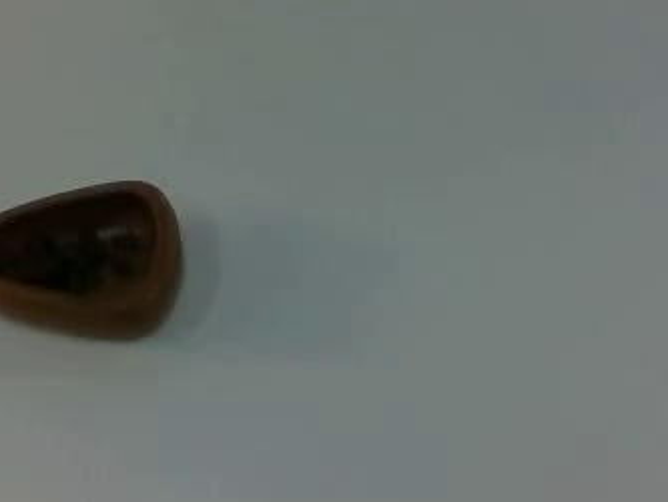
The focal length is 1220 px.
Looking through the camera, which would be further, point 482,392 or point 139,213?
point 139,213

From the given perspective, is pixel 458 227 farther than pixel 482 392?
Yes

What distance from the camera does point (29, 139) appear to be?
0.578 m

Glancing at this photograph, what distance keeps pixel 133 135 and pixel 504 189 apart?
17.5cm

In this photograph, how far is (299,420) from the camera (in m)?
0.463

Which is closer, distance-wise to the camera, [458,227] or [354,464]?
[354,464]

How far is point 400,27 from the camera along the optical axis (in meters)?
0.628

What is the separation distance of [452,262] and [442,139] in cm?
7.7

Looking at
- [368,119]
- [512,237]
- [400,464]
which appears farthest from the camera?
[368,119]

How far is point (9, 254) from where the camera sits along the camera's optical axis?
50.3 centimetres

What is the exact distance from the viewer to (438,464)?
0.448 meters

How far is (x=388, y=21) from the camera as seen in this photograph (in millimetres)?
633

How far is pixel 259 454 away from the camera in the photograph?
17.84 inches

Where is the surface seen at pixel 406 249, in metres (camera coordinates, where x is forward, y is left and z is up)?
(0.522, -0.031, 0.000)

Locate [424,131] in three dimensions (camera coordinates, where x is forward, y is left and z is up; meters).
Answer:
(0.573, -0.042, 0.055)

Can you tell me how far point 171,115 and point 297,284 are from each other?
0.126 m

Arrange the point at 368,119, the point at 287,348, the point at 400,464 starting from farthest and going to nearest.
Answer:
the point at 368,119, the point at 287,348, the point at 400,464

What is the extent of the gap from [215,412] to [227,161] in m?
0.142

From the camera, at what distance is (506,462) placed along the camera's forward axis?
1.471 ft

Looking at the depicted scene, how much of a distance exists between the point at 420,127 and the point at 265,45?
3.90 inches

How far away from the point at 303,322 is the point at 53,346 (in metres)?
0.102

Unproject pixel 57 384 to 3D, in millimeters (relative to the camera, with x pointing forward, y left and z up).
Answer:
(478, 110, -53)

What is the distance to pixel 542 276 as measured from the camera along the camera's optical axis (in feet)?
1.675
